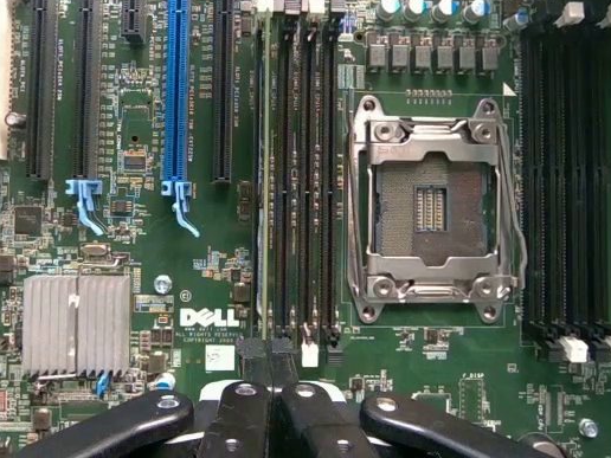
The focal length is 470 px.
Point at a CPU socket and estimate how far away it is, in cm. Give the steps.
Position in the image: (431, 210)
Edges: (436, 117), (436, 302)
Size in pixels = 302 − 117 = 185 px
True size ≈ 8.3 cm
Distance from the camera = focal length × true size ÷ size in pixels = 470 × 8.3 ÷ 185 = 21.1 cm
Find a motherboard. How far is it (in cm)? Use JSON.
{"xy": [265, 120], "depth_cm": 18.5}
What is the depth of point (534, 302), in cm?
21.0
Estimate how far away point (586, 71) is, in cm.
21.5
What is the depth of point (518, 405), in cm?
21.2
